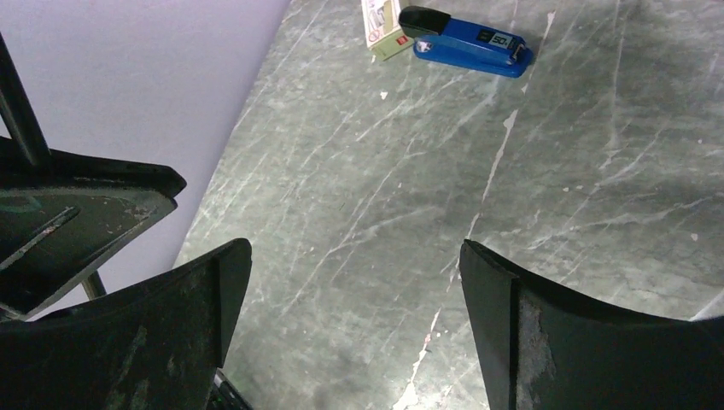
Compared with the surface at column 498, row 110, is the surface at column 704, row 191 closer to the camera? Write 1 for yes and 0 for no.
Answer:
1
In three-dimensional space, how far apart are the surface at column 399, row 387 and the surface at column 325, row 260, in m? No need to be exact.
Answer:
~0.17 m
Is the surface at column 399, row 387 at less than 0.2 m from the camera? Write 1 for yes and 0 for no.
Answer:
0
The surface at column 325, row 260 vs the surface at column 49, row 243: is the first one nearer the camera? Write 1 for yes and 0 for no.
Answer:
0
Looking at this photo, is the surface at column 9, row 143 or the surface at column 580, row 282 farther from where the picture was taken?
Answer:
The surface at column 580, row 282
